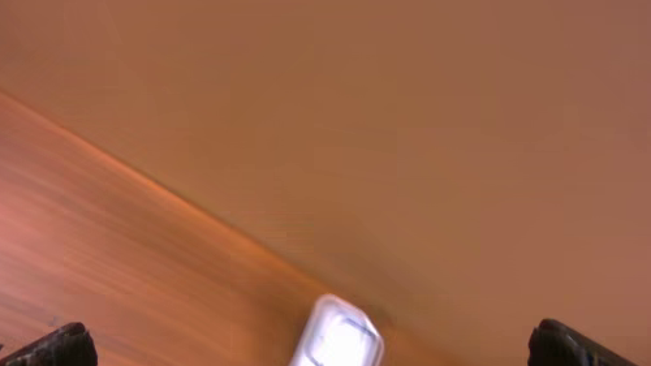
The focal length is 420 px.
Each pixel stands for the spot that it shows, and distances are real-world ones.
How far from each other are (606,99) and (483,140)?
0.112 m

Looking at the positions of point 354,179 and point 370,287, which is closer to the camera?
point 354,179

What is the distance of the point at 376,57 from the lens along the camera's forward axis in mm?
420

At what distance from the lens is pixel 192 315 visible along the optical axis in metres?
0.546

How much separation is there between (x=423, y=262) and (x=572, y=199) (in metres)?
0.208

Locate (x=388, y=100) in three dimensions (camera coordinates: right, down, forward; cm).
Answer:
(6.6, -8.5, 44.7)

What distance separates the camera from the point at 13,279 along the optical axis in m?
0.466

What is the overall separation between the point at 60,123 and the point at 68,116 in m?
0.025

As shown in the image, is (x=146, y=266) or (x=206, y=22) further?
(x=146, y=266)

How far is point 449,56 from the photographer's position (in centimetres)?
40.3

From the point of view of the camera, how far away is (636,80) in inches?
14.94

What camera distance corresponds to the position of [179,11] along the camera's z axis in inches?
17.05

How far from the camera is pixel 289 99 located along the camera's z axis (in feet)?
1.553

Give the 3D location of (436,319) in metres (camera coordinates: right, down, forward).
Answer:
(0.181, 0.223, 0.686)

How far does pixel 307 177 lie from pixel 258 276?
0.190 meters

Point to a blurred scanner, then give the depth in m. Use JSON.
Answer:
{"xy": [331, 360], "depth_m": 0.531}

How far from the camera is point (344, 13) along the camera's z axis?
0.398 m

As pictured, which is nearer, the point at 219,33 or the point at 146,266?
the point at 219,33
